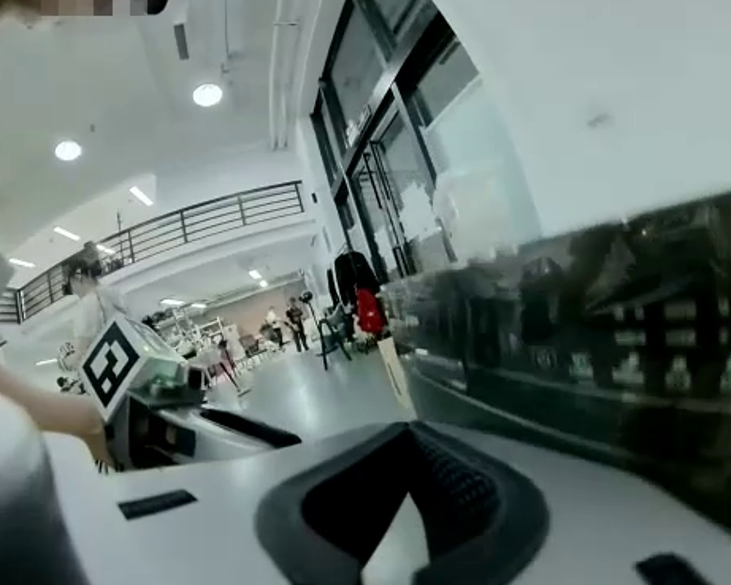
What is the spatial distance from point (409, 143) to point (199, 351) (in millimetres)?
3943

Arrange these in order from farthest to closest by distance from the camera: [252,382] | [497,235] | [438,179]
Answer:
1. [252,382]
2. [438,179]
3. [497,235]

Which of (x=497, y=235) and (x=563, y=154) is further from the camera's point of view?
(x=497, y=235)

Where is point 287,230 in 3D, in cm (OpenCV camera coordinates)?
(-166.3, -130.8, 502.6)

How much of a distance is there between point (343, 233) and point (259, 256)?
2.219 meters

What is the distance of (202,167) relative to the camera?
4.603 metres

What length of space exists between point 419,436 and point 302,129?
17.916ft

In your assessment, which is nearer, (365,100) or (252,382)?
(365,100)

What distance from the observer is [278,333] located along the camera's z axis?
17.546 feet

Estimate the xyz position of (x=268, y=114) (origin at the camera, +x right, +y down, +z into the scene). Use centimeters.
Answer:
(-215.6, -373.2, 440.0)

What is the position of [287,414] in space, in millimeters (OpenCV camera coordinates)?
(-745, 1110, 2051)

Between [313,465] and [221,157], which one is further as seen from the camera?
[221,157]

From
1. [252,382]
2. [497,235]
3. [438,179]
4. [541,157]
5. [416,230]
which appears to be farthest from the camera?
[252,382]

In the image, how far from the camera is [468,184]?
1.559 metres

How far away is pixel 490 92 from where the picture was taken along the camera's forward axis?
0.831m

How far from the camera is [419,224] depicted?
2.243 m

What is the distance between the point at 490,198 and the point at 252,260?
5.193 m

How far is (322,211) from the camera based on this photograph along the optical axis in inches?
166.65

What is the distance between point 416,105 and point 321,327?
2.965 meters

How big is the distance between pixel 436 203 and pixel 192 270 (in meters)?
4.951

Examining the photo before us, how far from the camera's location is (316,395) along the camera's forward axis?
228.4 centimetres

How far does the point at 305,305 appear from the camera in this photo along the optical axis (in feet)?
15.485

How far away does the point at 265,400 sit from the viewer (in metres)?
2.629
